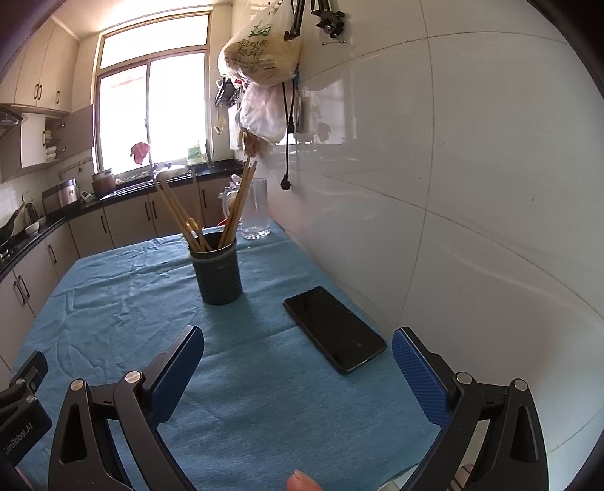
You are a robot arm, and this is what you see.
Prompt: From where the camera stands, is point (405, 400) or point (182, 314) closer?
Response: Point (405, 400).

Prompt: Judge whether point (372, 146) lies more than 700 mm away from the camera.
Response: No.

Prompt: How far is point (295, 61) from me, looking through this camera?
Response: About 502 mm.

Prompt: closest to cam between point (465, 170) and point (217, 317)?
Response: Point (465, 170).

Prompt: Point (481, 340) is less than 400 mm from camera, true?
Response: Yes.

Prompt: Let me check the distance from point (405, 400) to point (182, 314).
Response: About 346 mm.

